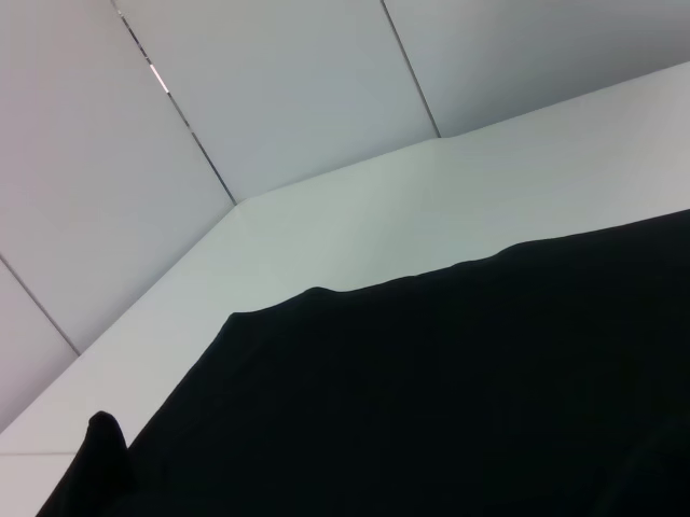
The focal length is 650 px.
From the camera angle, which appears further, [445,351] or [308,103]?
[308,103]

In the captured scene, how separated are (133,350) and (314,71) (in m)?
0.473

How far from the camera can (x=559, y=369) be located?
42.3 centimetres

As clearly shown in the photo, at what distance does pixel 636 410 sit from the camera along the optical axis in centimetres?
36.6

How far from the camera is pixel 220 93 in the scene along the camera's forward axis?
104.2cm

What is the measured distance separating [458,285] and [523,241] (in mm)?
74

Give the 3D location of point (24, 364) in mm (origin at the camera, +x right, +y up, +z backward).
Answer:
(-419, -134, -845)

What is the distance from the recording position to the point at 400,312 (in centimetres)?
57.7

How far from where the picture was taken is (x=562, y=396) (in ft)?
1.314

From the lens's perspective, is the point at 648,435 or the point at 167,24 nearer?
the point at 648,435

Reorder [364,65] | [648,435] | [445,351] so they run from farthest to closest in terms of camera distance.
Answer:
[364,65], [445,351], [648,435]

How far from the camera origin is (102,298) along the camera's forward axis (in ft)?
3.089

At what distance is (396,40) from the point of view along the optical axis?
89.9 centimetres

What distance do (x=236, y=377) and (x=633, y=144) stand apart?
0.449 meters

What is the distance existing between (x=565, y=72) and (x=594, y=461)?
0.627 meters

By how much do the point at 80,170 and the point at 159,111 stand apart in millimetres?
180

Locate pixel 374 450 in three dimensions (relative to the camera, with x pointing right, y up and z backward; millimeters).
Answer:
(16, -128, -440)

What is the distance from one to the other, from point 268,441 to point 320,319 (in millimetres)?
159

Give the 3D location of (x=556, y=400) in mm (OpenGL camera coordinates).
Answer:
(125, -85, -401)

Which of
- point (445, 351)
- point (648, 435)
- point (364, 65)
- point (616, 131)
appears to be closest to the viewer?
point (648, 435)

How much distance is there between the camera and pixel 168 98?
3.510 feet

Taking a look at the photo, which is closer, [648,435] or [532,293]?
[648,435]

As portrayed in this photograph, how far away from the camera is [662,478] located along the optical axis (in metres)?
0.320
